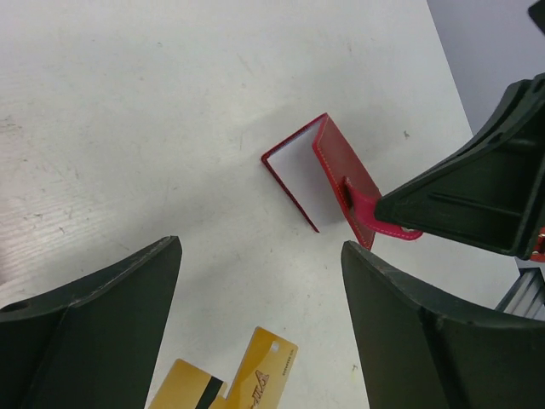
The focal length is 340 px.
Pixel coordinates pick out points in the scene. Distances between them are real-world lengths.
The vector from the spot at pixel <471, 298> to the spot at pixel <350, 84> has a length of 36.8 cm.
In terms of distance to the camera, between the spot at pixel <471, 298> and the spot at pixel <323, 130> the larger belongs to the spot at pixel <471, 298>.
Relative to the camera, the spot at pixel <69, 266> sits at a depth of 23.8 cm.
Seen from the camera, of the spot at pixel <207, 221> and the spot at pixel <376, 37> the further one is the spot at pixel <376, 37>.
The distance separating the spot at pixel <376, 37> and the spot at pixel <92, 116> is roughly 39.2 cm.
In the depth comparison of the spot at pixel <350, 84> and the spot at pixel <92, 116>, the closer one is the spot at pixel <92, 116>.
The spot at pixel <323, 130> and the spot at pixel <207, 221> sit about 12.7 cm from each other.
